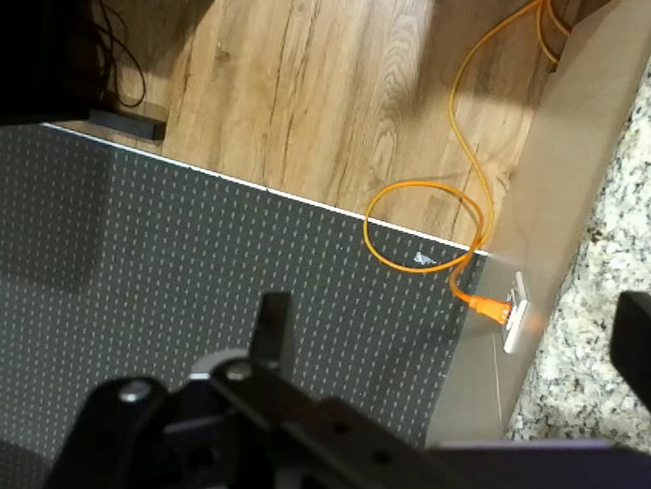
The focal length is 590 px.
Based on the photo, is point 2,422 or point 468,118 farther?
point 2,422

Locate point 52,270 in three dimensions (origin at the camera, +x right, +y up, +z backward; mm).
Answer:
(-678, -65, -1502)

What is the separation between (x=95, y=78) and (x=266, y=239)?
529 mm

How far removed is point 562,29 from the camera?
113.4 centimetres

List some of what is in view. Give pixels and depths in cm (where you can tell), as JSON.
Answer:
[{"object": "orange cord", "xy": [419, 183]}, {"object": "outlet plate", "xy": [516, 322], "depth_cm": 51.2}]

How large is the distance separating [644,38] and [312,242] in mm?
996

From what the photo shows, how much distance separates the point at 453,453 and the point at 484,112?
3.932 feet

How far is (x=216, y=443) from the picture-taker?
4.46 inches

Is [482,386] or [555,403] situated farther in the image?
[482,386]

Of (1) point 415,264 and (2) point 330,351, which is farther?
(2) point 330,351

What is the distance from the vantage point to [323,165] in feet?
4.266

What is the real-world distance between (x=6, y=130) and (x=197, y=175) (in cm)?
47.5

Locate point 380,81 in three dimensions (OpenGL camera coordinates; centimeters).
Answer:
(11.6, 33.7, -123.5)

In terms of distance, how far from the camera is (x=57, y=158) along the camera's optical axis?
142.3 centimetres

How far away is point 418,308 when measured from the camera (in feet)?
4.349

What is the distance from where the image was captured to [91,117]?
1333 millimetres

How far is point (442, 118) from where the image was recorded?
1.228 meters

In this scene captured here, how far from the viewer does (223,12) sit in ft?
4.172
